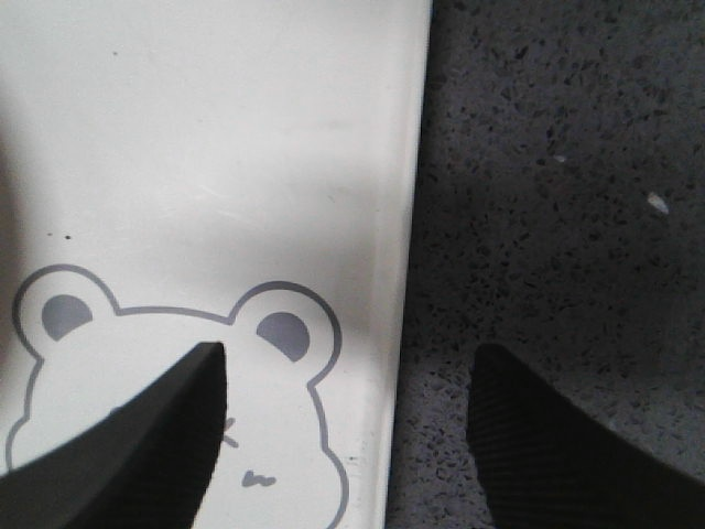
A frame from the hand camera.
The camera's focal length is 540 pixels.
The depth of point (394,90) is 15.6cm.
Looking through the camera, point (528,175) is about 15.8cm away.
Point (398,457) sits 17.5cm from the camera.
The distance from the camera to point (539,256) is 16.2cm.
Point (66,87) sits 16.4cm from the camera.
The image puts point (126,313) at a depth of 17.2cm.
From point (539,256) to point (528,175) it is 2.4cm.
